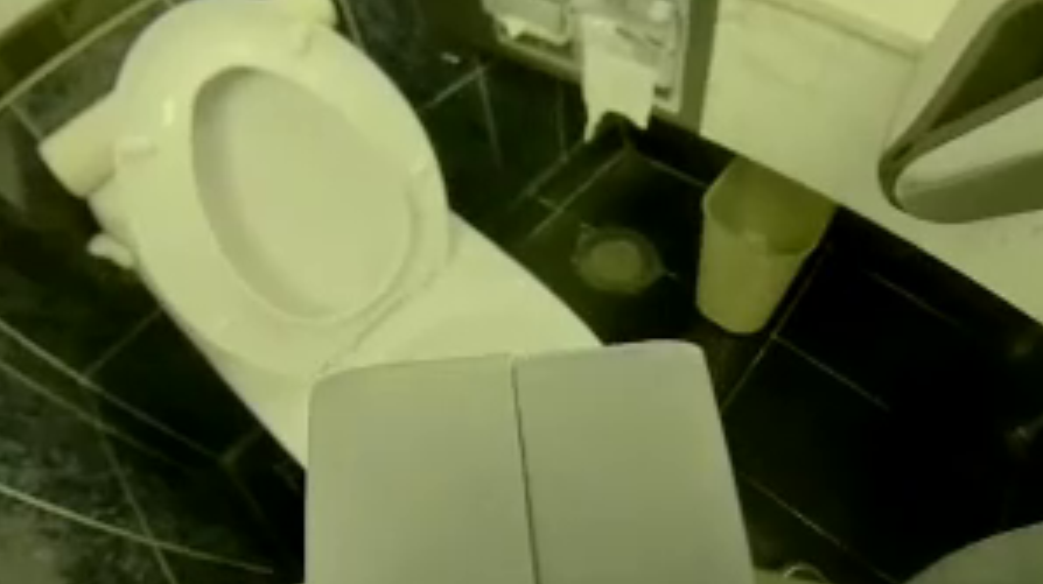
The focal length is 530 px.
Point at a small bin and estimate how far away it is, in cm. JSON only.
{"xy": [761, 222], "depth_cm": 104.9}
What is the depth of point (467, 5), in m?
0.733
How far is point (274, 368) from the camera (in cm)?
61.4
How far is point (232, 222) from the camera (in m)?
0.539
